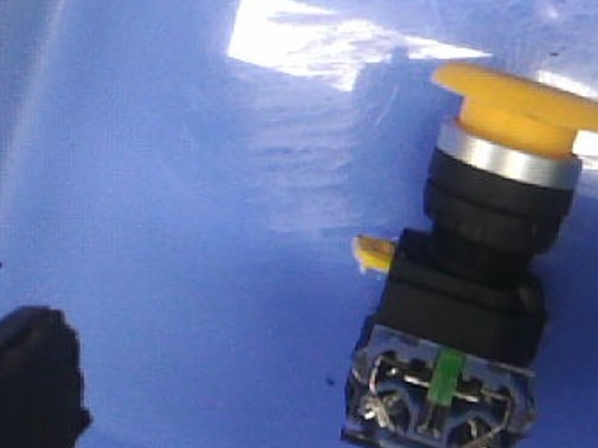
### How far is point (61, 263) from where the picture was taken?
Approximately 20.9 centimetres.

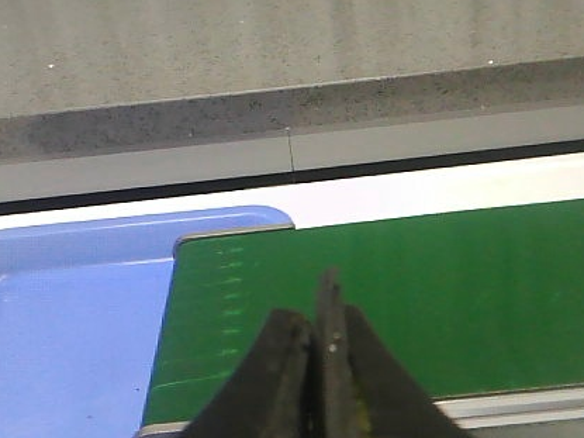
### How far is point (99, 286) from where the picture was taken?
Approximately 53.5 centimetres.

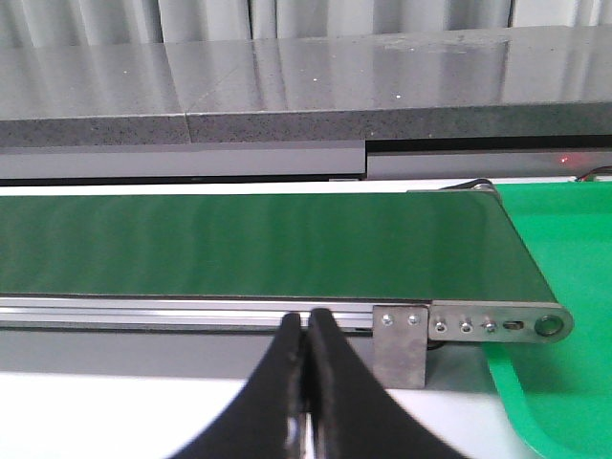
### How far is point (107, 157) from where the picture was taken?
Approximately 61.5 centimetres.

